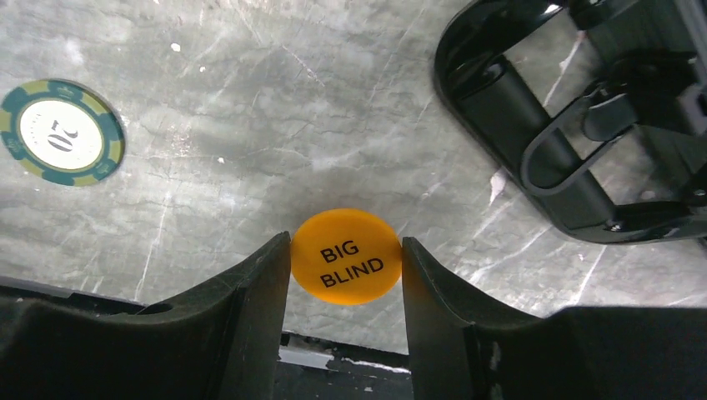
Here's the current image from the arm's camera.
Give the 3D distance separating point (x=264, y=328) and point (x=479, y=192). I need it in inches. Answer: 4.7
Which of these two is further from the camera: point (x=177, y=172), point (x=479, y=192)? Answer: point (x=479, y=192)
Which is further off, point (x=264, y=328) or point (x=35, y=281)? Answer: point (x=35, y=281)
